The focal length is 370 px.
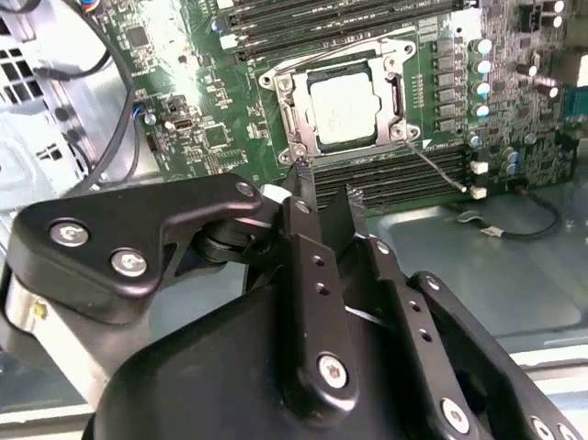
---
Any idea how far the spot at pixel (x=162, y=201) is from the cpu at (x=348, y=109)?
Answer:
7.2 inches.
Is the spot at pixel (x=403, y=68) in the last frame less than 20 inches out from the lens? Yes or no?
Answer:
Yes.
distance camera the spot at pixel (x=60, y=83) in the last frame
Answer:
10.2 inches.
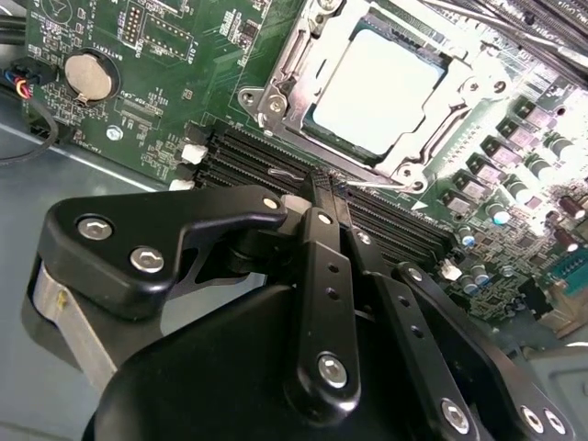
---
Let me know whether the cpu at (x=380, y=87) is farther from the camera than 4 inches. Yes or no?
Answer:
Yes.
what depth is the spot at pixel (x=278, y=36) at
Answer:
5.9 inches.
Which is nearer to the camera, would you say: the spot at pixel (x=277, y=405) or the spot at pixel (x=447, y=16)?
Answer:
The spot at pixel (x=277, y=405).
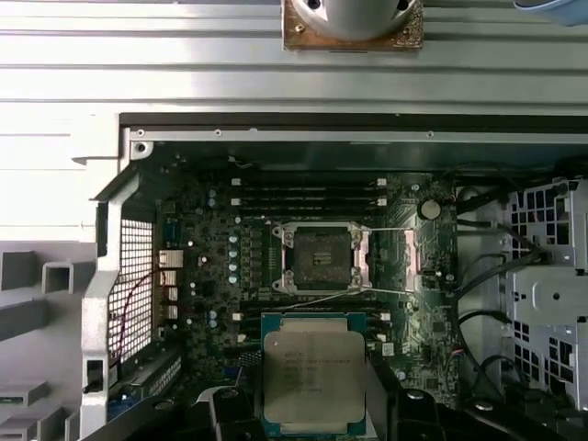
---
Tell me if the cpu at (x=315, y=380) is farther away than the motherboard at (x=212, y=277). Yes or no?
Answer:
No.
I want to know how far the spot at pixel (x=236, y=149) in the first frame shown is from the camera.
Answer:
10.6 inches.
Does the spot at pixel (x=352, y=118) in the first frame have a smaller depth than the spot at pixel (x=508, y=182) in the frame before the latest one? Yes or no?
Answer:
No.
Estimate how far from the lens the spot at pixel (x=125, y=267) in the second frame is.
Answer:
2.7 inches.
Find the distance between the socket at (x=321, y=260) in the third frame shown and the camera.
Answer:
14.9 inches.
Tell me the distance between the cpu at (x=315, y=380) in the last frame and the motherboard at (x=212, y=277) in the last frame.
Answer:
9.6 inches.
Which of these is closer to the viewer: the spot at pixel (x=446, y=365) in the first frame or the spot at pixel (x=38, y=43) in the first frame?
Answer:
The spot at pixel (x=446, y=365) in the first frame.
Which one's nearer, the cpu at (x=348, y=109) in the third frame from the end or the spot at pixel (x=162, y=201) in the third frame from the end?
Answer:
The spot at pixel (x=162, y=201) in the third frame from the end.
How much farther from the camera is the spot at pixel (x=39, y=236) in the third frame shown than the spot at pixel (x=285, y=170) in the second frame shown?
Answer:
8.5 inches.
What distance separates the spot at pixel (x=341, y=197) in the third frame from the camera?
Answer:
15.0 inches.
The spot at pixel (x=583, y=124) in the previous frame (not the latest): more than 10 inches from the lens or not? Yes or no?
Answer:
No.
